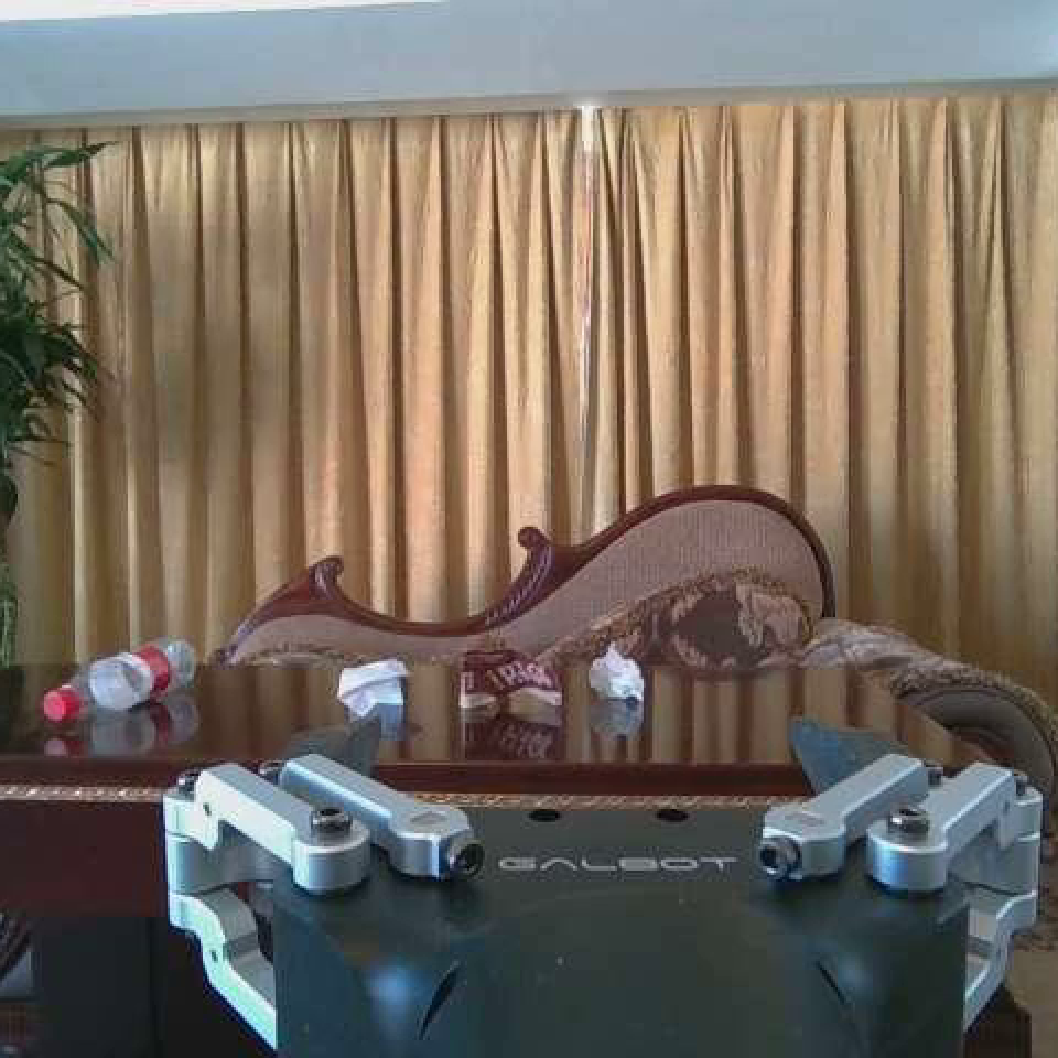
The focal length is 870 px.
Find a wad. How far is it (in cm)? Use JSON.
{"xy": [373, 686], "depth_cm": 93.6}
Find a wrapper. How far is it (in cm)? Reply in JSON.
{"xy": [505, 677], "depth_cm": 95.3}
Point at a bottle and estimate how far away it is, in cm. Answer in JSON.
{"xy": [117, 682], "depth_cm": 93.7}
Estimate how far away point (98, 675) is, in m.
0.92
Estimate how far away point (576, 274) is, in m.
2.87
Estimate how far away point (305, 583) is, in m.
2.40
